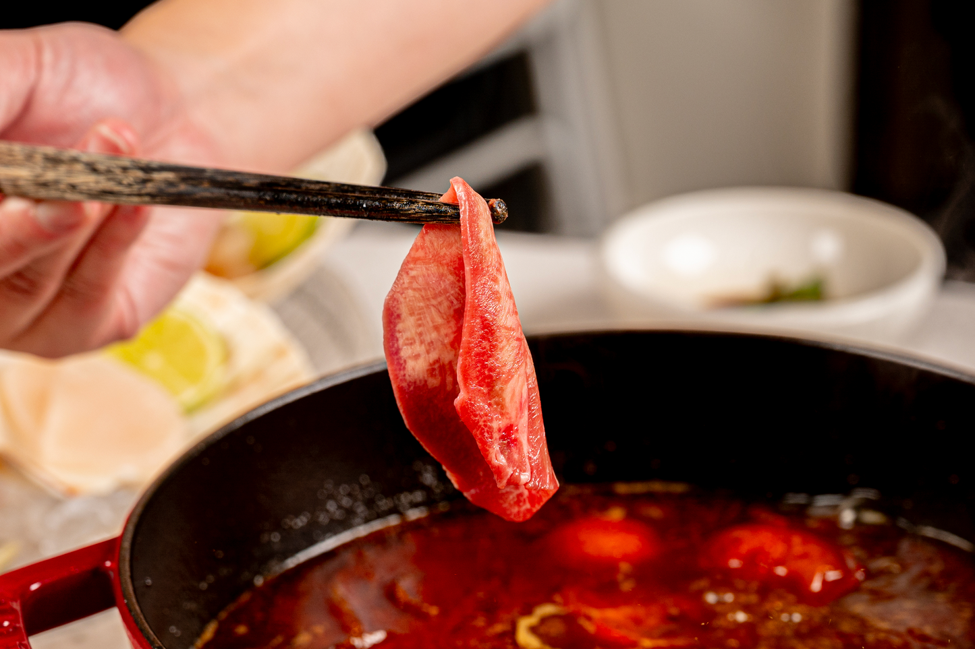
nearer the camera, the lemon slice at <179, 356> or the ox tongue slice at <468, 365> ... the ox tongue slice
the white bowl at <776, 251> observed depth ... 23 inches
3D distance between the spot at pixel <306, 515> and the white bowl at <776, 251> ... 11 inches
far object the spot at pixel <922, 549> vs the spot at pixel <338, 98> ... the spot at pixel <338, 98>
the floating tomato at <783, 561> range from camera ... 14 inches
the spot at pixel <306, 515> camera depth ... 15 inches
depth of the spot at pixel <405, 374> ... 13 inches
